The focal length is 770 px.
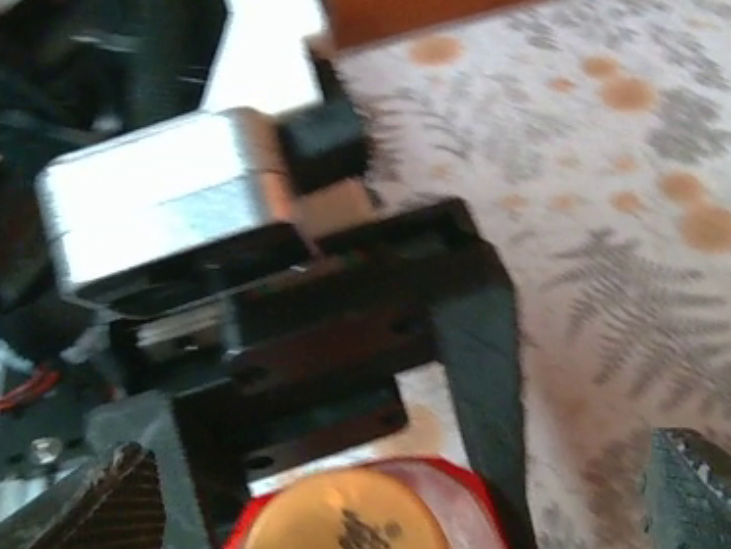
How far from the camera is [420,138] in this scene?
0.591m

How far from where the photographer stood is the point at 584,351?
44.8 centimetres

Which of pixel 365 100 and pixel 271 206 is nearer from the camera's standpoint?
pixel 271 206

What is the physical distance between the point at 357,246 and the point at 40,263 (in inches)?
11.29

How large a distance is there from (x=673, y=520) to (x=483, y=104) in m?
0.546

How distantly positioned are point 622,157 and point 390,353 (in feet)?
1.317

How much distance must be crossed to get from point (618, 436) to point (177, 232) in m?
0.344

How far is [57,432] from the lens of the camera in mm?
462

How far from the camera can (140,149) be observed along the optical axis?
130 millimetres

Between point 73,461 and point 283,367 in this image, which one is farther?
point 73,461

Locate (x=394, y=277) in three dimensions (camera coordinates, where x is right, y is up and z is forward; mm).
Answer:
(7, 0, 183)

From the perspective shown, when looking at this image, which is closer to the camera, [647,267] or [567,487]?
[567,487]

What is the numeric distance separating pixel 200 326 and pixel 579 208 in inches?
14.91

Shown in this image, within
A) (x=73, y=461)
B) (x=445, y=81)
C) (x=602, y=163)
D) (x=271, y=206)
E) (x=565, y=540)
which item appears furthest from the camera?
(x=445, y=81)

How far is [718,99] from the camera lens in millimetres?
562

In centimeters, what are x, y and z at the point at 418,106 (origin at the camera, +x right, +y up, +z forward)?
(4.3, 13.7, 61.6)

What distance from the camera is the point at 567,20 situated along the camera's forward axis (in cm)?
65.6

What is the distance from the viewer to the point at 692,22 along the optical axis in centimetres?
62.5

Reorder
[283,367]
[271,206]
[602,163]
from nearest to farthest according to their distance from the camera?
[271,206], [283,367], [602,163]

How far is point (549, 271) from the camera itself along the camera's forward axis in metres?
0.489

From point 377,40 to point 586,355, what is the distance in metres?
0.432

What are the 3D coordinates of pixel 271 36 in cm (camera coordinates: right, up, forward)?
(-1.8, 4.6, 14.3)

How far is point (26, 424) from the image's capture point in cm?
47.0
